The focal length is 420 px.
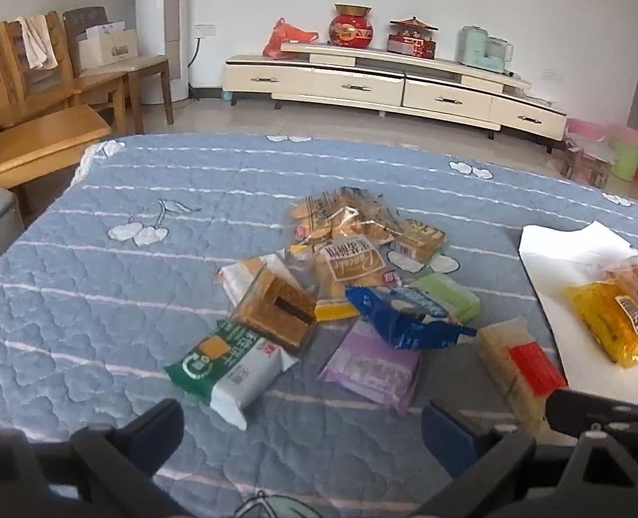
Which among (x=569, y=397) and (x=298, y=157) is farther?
(x=298, y=157)

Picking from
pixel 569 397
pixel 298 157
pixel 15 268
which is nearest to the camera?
pixel 569 397

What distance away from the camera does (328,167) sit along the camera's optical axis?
1.811 feet

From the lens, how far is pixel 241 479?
0.659 feet

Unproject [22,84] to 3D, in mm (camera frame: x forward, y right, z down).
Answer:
(1442, -1341, -857)

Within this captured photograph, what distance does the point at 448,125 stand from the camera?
105.30 inches

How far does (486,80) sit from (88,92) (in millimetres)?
2302

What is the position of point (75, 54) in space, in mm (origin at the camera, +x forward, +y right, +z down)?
(1771, -1275, -1142)

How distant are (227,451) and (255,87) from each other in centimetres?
271.1

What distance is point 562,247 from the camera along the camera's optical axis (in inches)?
16.05

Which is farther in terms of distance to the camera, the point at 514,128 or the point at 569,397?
the point at 514,128

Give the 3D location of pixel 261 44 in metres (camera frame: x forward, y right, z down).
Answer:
(2.622, -0.385, -1.505)

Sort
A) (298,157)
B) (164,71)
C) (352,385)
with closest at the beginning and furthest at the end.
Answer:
(352,385) < (298,157) < (164,71)

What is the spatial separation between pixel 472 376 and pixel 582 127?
9.605ft

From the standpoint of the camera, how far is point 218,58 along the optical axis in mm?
2695

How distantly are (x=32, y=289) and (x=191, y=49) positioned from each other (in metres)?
2.880

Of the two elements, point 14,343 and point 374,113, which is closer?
point 14,343

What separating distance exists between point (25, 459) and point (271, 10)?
2.995 meters

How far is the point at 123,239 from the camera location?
0.387 meters

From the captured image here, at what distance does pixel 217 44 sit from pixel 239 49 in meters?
0.178

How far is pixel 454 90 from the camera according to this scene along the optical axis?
2.431 metres

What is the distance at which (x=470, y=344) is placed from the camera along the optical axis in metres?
0.300

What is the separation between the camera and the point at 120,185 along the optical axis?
0.490 meters
